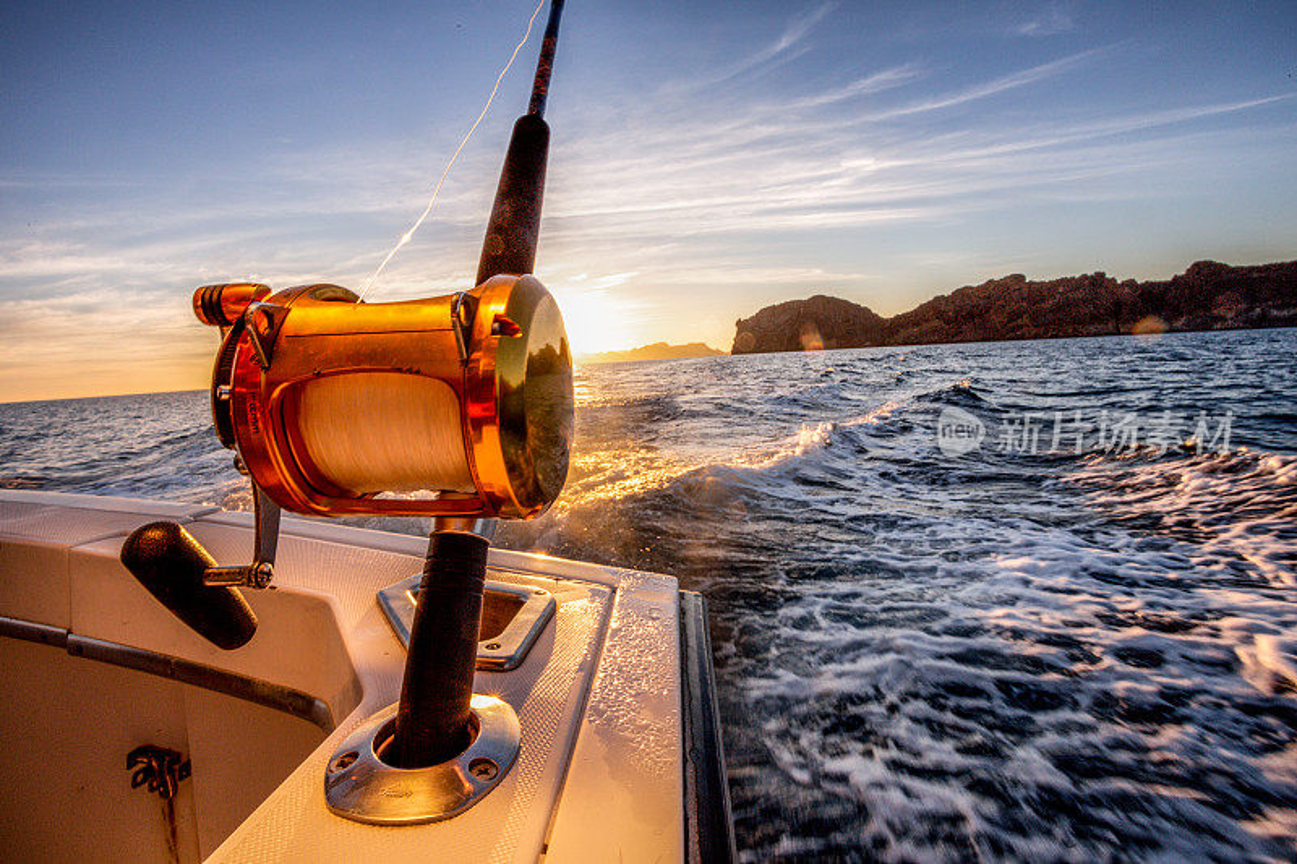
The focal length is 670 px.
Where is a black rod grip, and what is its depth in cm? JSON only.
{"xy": [441, 654], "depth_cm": 31.1}
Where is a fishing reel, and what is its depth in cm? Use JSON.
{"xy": [368, 422], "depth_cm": 29.4}
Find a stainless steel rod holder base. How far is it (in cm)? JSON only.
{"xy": [420, 785], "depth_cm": 30.6}
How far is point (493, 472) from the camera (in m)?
0.277
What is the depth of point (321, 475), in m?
0.307
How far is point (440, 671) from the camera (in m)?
0.310
